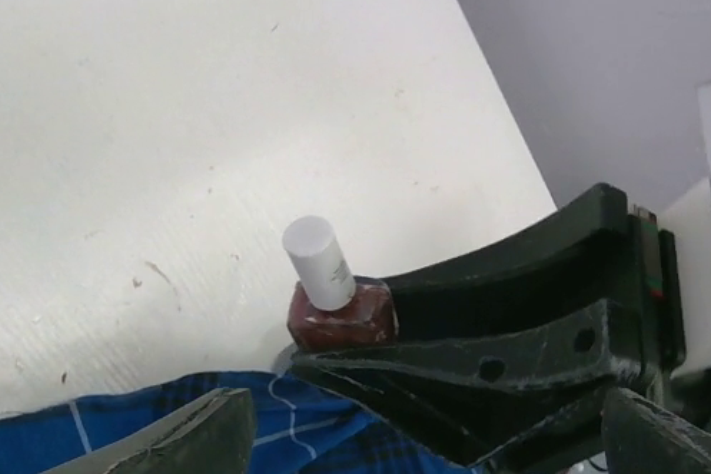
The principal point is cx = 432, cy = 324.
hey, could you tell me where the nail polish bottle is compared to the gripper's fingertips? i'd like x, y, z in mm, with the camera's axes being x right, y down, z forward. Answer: (-29, -24, 60)
